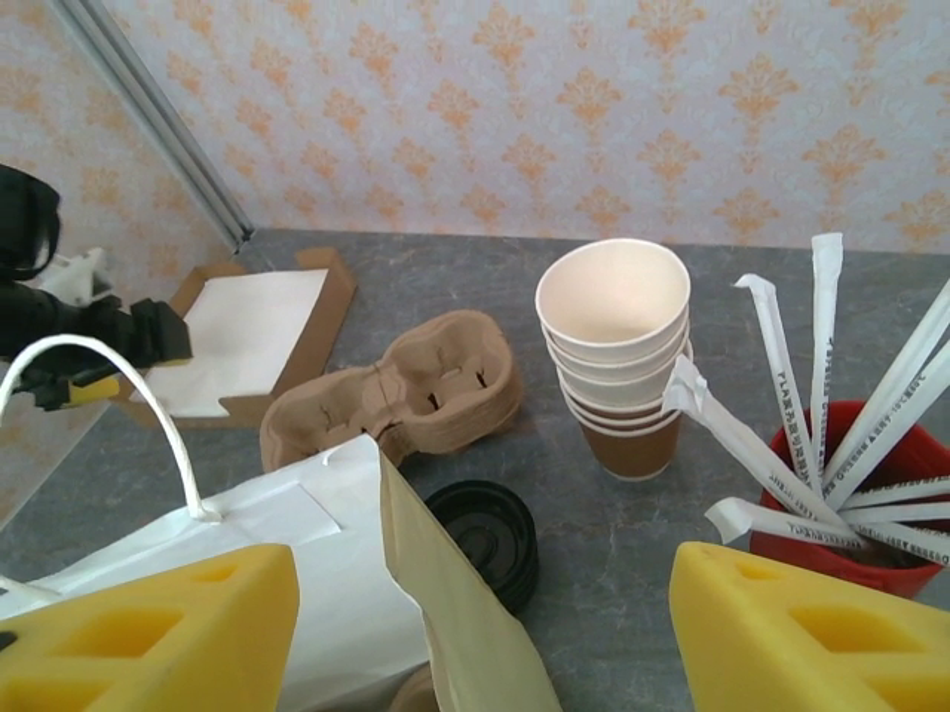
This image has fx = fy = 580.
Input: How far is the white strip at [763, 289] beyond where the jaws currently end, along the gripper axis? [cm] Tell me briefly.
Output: Estimated 22.0 cm.
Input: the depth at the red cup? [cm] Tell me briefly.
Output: 31.1 cm from the camera.
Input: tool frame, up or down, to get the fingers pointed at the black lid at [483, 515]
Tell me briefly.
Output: Go down.
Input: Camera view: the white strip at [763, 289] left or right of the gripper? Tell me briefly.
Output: Confirmed: right.
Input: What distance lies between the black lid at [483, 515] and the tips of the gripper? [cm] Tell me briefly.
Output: 34.2 cm away.
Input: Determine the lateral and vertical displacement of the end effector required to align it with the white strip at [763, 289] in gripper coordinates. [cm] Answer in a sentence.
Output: The gripper should go 14.9 cm to the right and 3.2 cm down.
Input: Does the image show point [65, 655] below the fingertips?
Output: Yes.
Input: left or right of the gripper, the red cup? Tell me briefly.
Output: Pretty sure it's right.
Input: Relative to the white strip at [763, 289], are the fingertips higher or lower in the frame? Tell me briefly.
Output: In the frame, the fingertips appear lower than the white strip at [763, 289].
